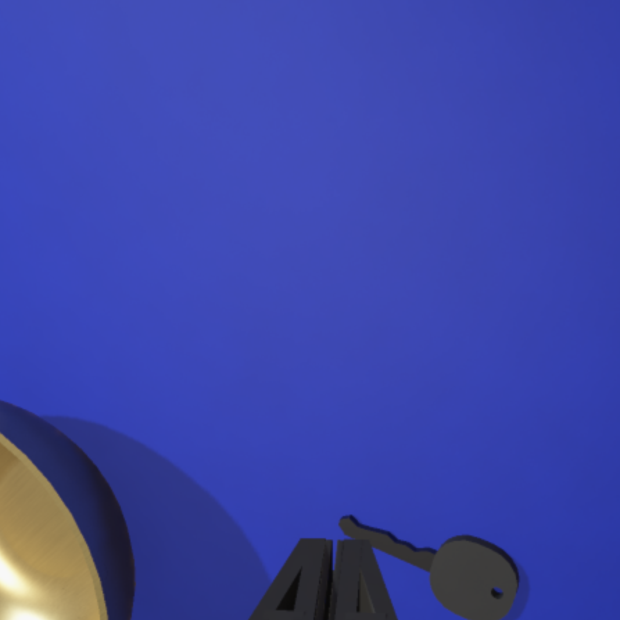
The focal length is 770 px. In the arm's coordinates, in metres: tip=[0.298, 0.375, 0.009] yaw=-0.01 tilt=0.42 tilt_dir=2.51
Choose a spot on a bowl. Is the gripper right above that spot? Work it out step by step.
Bowl: pixel (33, 541)
Where the gripper would land: (475, 391)
Error right in the image ≈ -0.176 m
Error up in the image ≈ -0.090 m
Image right, in the arm's axes = (cos(yaw), sin(yaw)) = (cos(-0.01), sin(-0.01)) = (1.000, -0.010)
Image up, in the arm's axes = (-sin(yaw), cos(yaw)) = (0.010, 1.000)
Move = error right * image right + error up * image up = -0.176 * (1.000, -0.010) + (-0.090) * (0.010, 1.000) = (-0.177, -0.088) m
Target = tip + move = (0.298, 0.375) + (-0.177, -0.088) = (0.121, 0.287) m
Distance to move = sqrt((-0.177)^2 + (-0.088)^2) = 0.198 m
Lined up (within 0.02 m)? 0.198 >= 0.02, so no
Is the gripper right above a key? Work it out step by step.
Key: pixel (454, 570)
Where the gripper would land: (475, 391)
Error right in the image ≈ -0.003 m
Error up in the image ≈ -0.060 m
Image right, in the arm's axes = (cos(yaw), sin(yaw)) = (cos(-0.01), sin(-0.01)) = (1.000, -0.010)
Image up, in the arm's axes = (-sin(yaw), cos(yaw)) = (0.010, 1.000)
Move = error right * image right + error up * image up = -0.003 * (1.000, -0.010) + (-0.060) * (0.010, 1.000) = (-0.004, -0.060) m
Target = tip + move = (0.298, 0.375) + (-0.004, -0.060) = (0.294, 0.315) m
Distance to move = sqrt((-0.004)^2 + (-0.060)^2) = 0.060 m
Lined up (within 0.02 m)? 0.060 >= 0.02, so no
